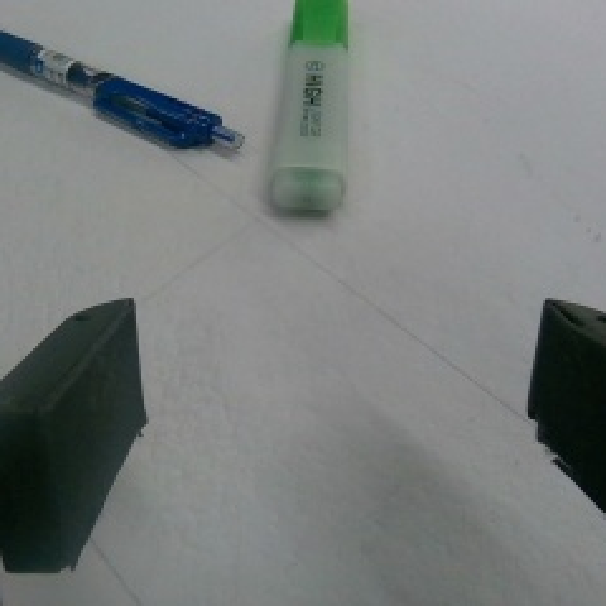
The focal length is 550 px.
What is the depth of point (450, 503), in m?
0.127
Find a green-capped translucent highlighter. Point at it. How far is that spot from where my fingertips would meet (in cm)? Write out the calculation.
Where the fingertips would meet: pixel (329, 344), depth ≈ 11.2 cm
Green-capped translucent highlighter: pixel (309, 178), depth ≈ 16.8 cm
Forward = object depth − fingertip depth = 16.8 − 11.2 = 5.6 cm
Right of the fingertips ≈ -0.2 cm
Down from the fingertips ≈ -4.7 cm
Distance = √(forward² + right² + down²) = √(5.6² + (-0.2)² + (-4.7)²) = 7.3 cm
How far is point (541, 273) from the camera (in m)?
0.165
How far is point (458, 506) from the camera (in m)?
0.127
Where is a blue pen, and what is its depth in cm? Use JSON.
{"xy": [170, 119], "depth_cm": 19.3}
